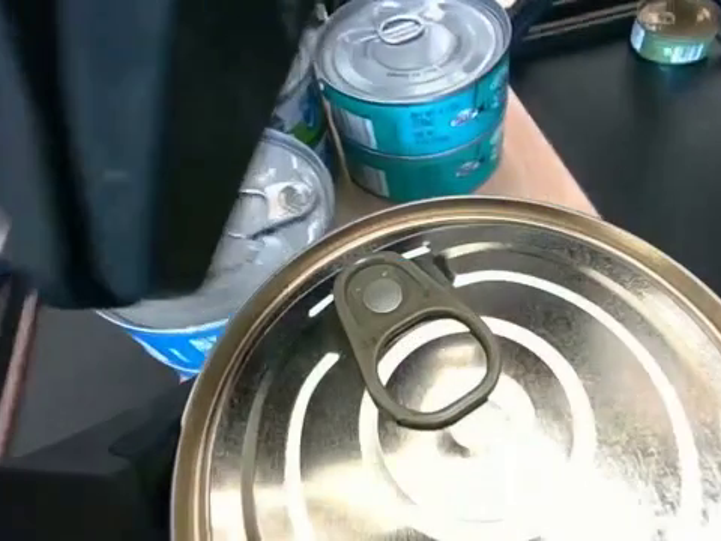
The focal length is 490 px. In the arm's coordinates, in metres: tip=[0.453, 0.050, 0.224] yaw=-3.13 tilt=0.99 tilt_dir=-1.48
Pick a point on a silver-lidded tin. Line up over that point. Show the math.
Silver-lidded tin: at (376, 400)
Spot straight below the gripper: (469, 359)
Offset right in the image ≈ -0.015 m
Offset up in the image ≈ -0.020 m
Image right, in the arm's axes = (cos(yaw), sin(yaw)) = (cos(-3.13), sin(-3.13)) = (-1.000, -0.012)
Image up, in the arm's axes = (-sin(yaw), cos(yaw)) = (0.012, -1.000)
Move = offset right × image right + offset up × image up = -0.015 × (-1.000, -0.012) + (-0.020) × (0.012, -1.000) = (0.015, 0.020) m
Goal = tip + move = (0.453, 0.050) + (0.015, 0.020) = (0.468, 0.070) m
Distance to move = √(0.015² + 0.020²) = 0.025 m
Lined up before moving (within 0.02 m)? 0.025 ≥ 0.02, so no
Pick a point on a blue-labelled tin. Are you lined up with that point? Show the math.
Blue-labelled tin: at (412, 53)
Spot straight below the gripper: (469, 359)
Offset right in the image ≈ -0.017 m
Offset up in the image ≈ 0.148 m
Image right, in the arm's axes = (cos(yaw), sin(yaw)) = (cos(-3.13), sin(-3.13)) = (-1.000, -0.012)
Image up, in the arm's axes = (-sin(yaw), cos(yaw)) = (0.012, -1.000)
Move = offset right × image right + offset up × image up = -0.017 × (-1.000, -0.012) + 0.148 × (0.012, -1.000) = (0.019, -0.148) m
Goal = tip + move = (0.453, 0.050) + (0.019, -0.148) = (0.472, -0.098) m
Distance to move = √(0.019² + (-0.148)²) = 0.149 m
Lined up (within 0.02 m)? 0.149 ≥ 0.02, so no
